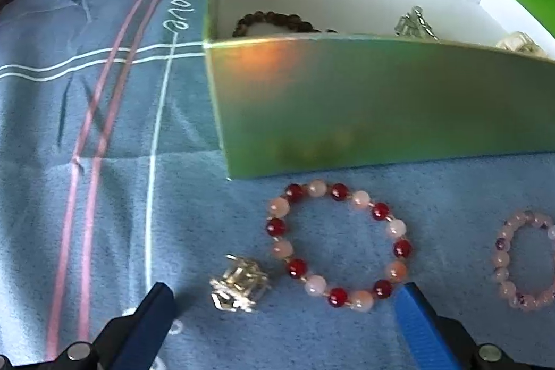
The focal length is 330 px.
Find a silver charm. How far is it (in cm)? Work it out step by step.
Location: (243, 284)
Edge pixels: (222, 310), (253, 260)
Apparent span = sqrt((253 - 222)^2 + (310 - 260)^2) = 59 px
Physical span ≈ 2.3 cm
Depth = focal length * physical span / apparent span = 330 * 2.3 / 59 = 12.9 cm
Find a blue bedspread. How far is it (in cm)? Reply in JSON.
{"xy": [57, 178], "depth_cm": 14.4}
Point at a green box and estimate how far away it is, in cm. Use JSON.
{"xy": [370, 97], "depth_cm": 10.7}
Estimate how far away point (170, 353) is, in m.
0.109
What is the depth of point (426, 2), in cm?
24.6
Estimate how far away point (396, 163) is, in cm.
15.1
